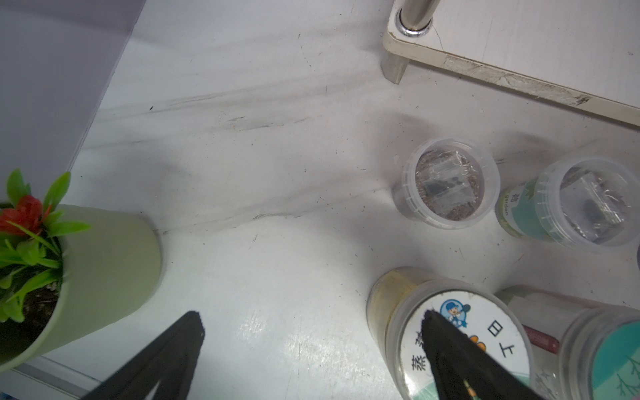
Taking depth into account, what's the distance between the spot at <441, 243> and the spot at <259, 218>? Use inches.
7in
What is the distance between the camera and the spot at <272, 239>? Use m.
0.23m
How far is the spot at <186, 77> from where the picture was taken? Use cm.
26cm
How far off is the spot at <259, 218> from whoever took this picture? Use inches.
9in
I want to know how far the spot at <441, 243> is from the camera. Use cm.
23cm
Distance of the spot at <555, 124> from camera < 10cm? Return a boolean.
false
